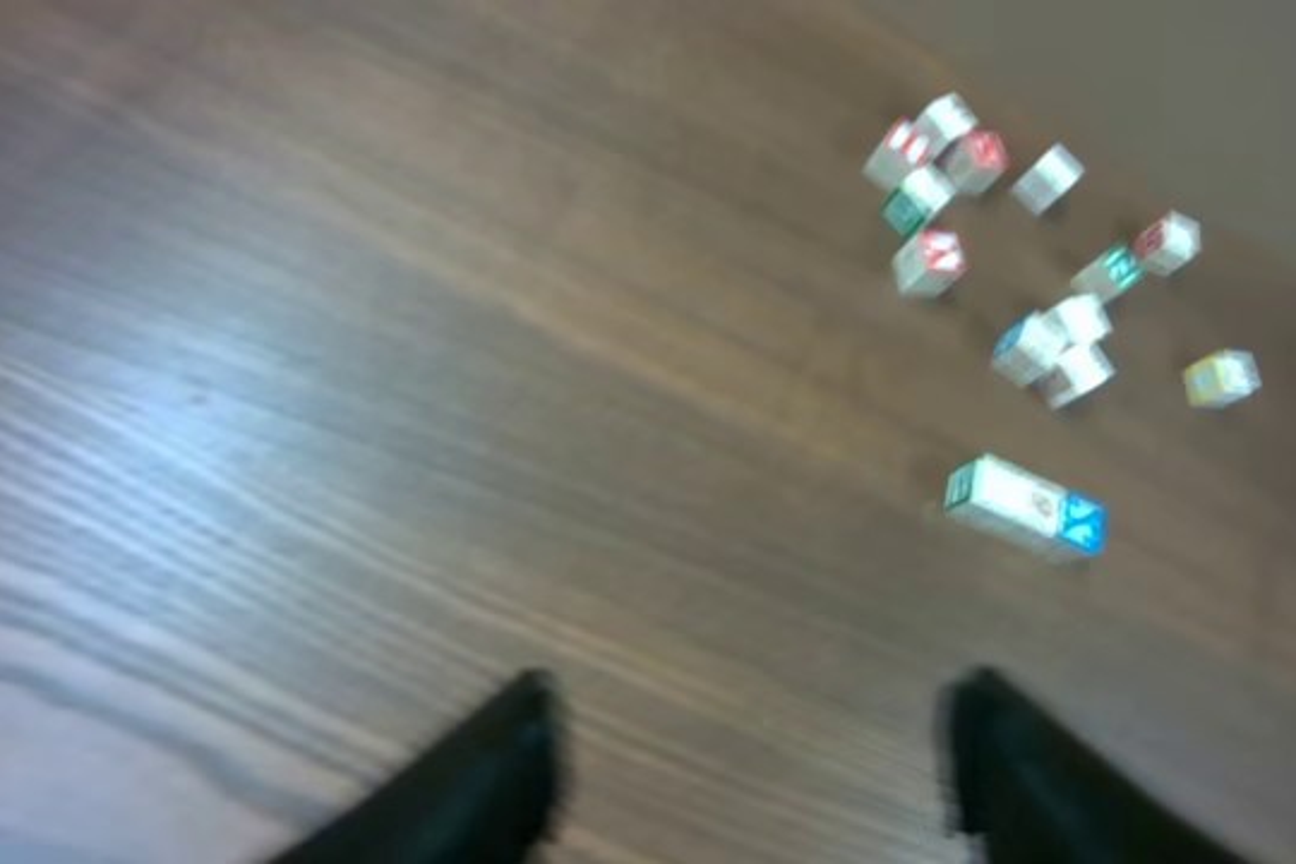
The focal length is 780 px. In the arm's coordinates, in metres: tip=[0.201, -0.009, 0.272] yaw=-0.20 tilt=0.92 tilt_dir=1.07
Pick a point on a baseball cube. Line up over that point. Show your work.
Baseball cube: at (1006, 502)
Going straight down, the gripper lands at: (526, 748)
Offset right in the picture: about 0.248 m
Offset up in the picture: about 0.134 m
Picture right, in the arm's axes = (cos(yaw), sin(yaw)) = (cos(-0.20), sin(-0.20)) = (0.980, -0.199)
Picture up, in the arm's axes = (-sin(yaw), cos(yaw)) = (0.199, 0.980)
Move = offset right * picture right + offset up * picture up = 0.248 * (0.980, -0.199) + 0.134 * (0.199, 0.980) = (0.270, 0.082) m
Target = tip + move = (0.201, -0.009) + (0.270, 0.082) = (0.471, 0.073) m
Length of the move = sqrt(0.270^2 + 0.082^2) = 0.282 m
Lined up already (within 0.02 m)? 0.282 >= 0.02, so no
